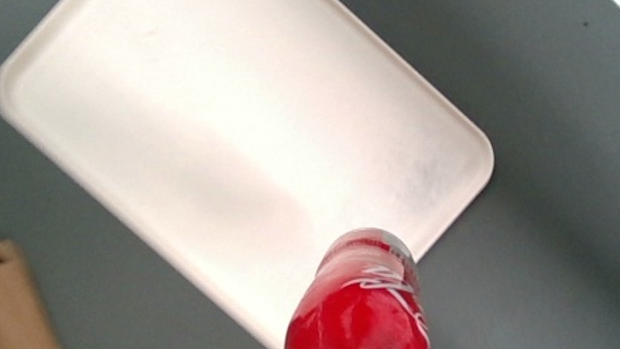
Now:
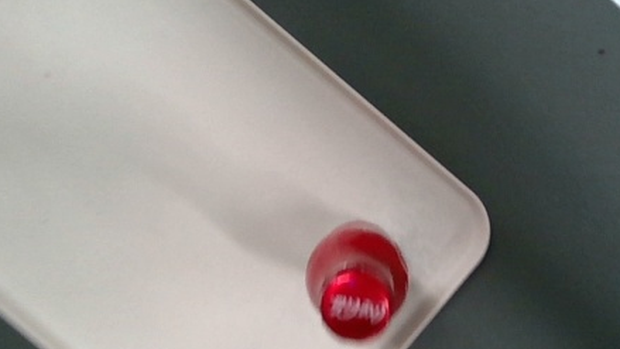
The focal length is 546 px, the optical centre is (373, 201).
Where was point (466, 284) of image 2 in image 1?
[474, 203]
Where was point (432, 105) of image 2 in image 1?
[451, 62]
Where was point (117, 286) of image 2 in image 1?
[205, 197]
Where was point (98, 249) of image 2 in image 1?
[191, 168]
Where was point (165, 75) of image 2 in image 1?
[244, 34]
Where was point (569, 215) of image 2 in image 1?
[556, 152]
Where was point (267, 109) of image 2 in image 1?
[323, 62]
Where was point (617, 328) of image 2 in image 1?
[591, 241]
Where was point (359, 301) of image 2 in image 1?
moved
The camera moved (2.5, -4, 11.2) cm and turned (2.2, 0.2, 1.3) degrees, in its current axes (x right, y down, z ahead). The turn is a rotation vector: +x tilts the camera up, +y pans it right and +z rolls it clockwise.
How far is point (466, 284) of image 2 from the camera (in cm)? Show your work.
In image 1: (474, 203)
Lens distortion: small
With the camera's turn undone = (474, 203) rotated by (-2.2, -0.2, -1.3) degrees = (472, 222)
Parallax in y = 222 - 284 = -62 px
Pixels from centre = 222 - 201 = 21 px
Depth = (focal length * move down - pixels from centre * move ahead) / parallax = (546 * (-4) - 21 * 11.2) / (-62) = (-2184 - 235.2) / (-62) = -2419.2 / (-62) = 39.0 cm
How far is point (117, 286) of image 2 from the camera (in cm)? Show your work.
In image 1: (205, 197)
Lens distortion: small
With the camera's turn undone = (205, 197) rotated by (-2.2, -0.2, -1.3) degrees = (203, 222)
Parallax in x = 203 - 117 = 86 px
Pixels from centre = 203 - 373 = -170 px
Depth = (focal length * move right - pixels from centre * move ahead) / parallax = (546 * 2.5 - (-170) * 11.2) / 86 = (1365 - (-1904)) / 86 = 3269 / 86 = 38.0 cm
